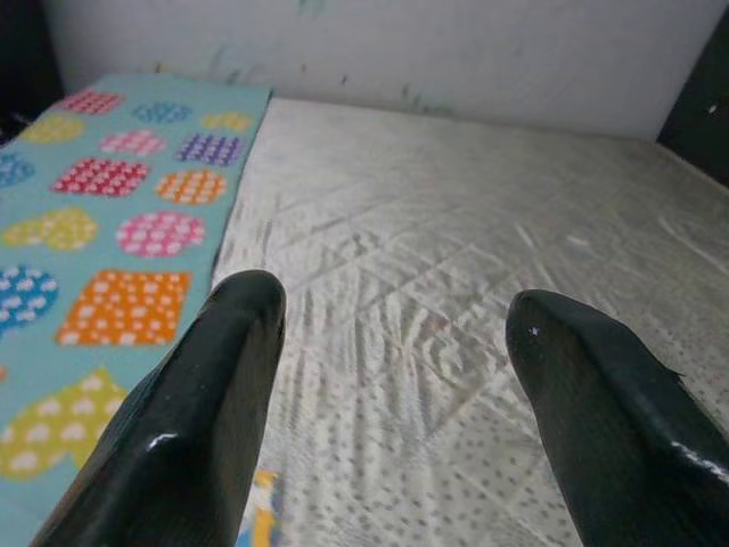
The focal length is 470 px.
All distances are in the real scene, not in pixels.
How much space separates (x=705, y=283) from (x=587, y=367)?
97.8 centimetres

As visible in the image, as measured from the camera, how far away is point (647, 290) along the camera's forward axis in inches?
31.62

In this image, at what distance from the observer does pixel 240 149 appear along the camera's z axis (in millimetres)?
1005

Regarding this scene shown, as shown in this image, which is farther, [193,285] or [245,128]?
[245,128]

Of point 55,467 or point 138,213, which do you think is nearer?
point 55,467

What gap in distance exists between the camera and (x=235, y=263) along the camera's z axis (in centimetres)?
70.2

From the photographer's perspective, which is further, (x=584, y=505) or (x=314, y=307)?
(x=314, y=307)

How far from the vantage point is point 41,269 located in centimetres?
63.1

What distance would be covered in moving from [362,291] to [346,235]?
0.491 feet

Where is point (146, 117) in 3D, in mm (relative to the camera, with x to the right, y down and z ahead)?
(-509, -360, 1061)

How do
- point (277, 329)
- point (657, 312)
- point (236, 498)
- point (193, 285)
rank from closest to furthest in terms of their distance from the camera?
point (236, 498) < point (277, 329) < point (193, 285) < point (657, 312)

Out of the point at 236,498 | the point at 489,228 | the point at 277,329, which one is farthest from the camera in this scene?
the point at 489,228

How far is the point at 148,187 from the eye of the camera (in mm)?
834

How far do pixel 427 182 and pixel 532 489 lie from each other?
27.12 inches

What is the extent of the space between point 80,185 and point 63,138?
20.3cm

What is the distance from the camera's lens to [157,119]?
1.065 m

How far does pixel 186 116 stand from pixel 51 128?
0.273 metres

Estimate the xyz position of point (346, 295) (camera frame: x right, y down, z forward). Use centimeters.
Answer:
(-3.0, 3.1, 67.8)

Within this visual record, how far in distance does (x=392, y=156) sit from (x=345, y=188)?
0.223 m

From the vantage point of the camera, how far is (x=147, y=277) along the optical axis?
64.7 centimetres

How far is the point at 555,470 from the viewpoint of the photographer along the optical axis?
85 mm

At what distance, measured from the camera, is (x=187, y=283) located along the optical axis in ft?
2.130

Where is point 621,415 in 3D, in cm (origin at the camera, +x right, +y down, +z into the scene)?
(3.5, 2.0, 6.4)
